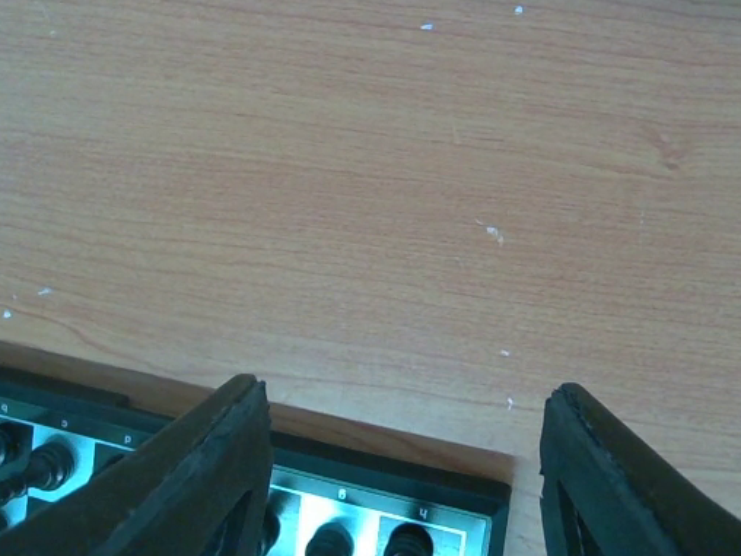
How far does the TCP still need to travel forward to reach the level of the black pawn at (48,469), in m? 0.092
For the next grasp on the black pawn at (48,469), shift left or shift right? left
